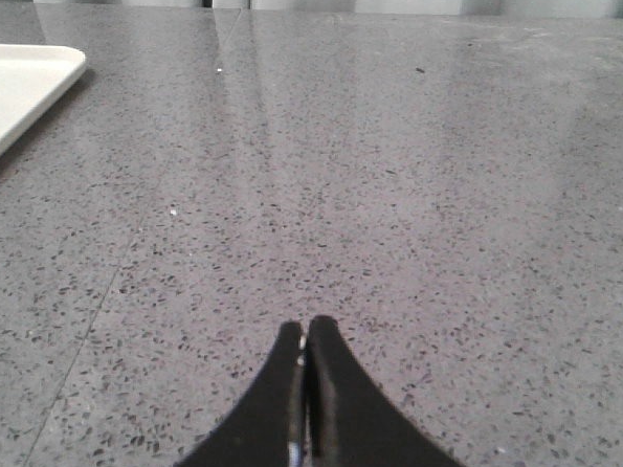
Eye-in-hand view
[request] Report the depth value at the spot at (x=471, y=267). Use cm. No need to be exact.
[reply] 22 cm
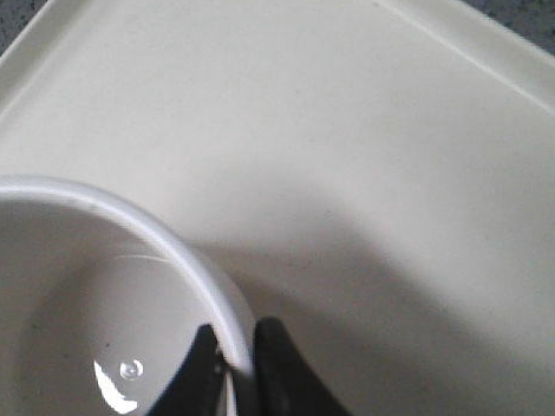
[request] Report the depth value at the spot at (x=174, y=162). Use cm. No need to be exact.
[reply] 21 cm
